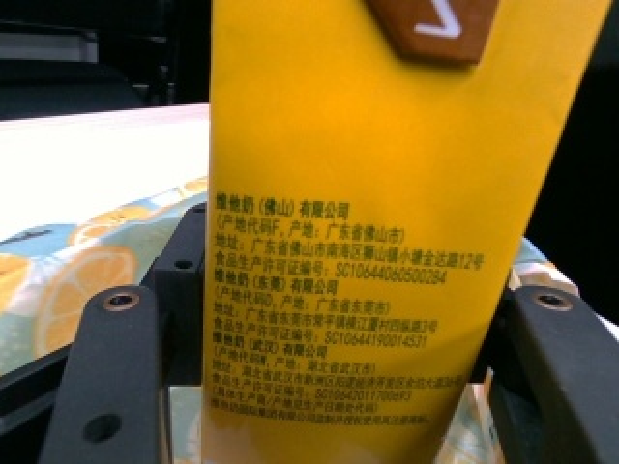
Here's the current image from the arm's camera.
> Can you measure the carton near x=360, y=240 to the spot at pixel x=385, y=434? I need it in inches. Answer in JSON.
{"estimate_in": 1.6}
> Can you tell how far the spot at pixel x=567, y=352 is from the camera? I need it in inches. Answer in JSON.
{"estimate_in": 2.5}
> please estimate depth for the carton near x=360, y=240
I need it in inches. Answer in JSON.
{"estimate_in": 2.5}
